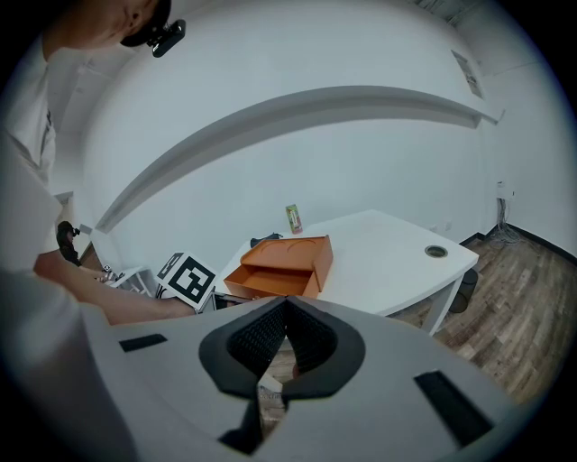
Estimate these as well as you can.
Query: i need the depth for the box at column 289, row 256
Report lengths in inches. Tell me briefly.
Result: Approximately 14.4 inches.
Query: Give me the range from the camera to the spot at column 373, row 148. Report lengths in inches. Answer in a sentence.
Result: I'd say 27.8 inches.
Query: Estimate the distance between the camera and the spot at column 228, row 253. Report lengths in inches. Tell me briefly.
Result: About 37.9 inches.
Query: Which one is closer to the lens, the spot at column 248, row 149 or the spot at column 392, row 262, in this image? Tell me briefly.
Result: Looks like the spot at column 392, row 262.
Query: how far apart the spot at column 228, row 253 and the box at column 289, row 256
Report lengths in inches. Tell me briefly.
Result: Around 29.7 inches.
Query: What's the z-distance of the spot at column 352, row 243 from the camera? Report lengths in inches. Tell me briefly.
Result: Roughly 18.0 inches.
Query: distance camera the spot at column 270, row 175
Report lengths in inches. Answer in a sentence.
Result: It's about 31.3 inches away.
Query: Give me the range from the camera to the spot at column 389, row 208. Report lengths in inches. Tell me briefly.
Result: 31.7 inches, roughly.
